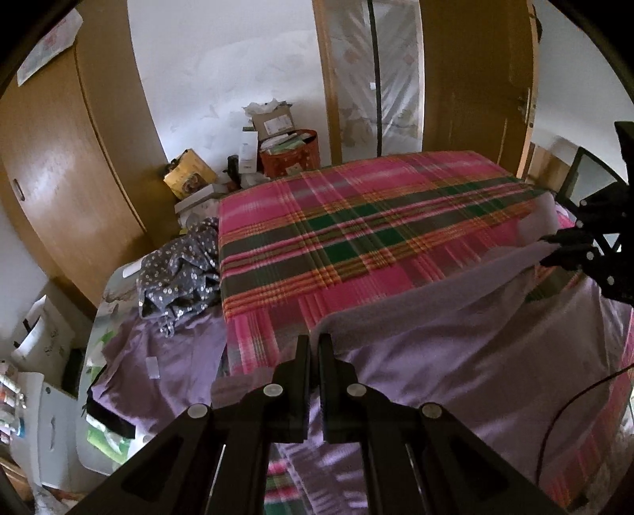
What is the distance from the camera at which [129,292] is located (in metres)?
0.504

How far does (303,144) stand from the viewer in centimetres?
101.6

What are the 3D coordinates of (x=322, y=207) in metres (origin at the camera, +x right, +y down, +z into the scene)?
(0.014, -0.120, 0.400)

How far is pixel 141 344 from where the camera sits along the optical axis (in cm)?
32.9

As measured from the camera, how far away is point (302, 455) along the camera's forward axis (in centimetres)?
16.0

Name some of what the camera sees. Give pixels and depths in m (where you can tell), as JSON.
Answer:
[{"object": "crumpled grey dotted garment", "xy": [182, 269], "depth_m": 0.350}, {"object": "red basket", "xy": [291, 153], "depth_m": 1.016}, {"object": "lilac garment", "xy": [456, 357], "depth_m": 0.203}, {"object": "wooden wardrobe", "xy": [60, 178]}, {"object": "black cable", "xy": [563, 408]}]

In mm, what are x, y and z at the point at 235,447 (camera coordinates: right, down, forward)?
(-22, 47, 53)

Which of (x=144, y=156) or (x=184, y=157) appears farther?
(x=184, y=157)

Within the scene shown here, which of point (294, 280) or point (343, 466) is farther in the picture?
point (294, 280)

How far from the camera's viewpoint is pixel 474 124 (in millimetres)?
934

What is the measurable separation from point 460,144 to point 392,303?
5.125 feet

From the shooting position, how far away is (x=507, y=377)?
17.4 cm

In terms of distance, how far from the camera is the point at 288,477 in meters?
0.156

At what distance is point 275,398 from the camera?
2.99 inches

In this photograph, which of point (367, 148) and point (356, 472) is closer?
point (356, 472)

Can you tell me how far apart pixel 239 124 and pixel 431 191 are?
1.122 m

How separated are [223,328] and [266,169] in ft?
3.206

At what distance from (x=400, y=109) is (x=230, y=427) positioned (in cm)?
199.2
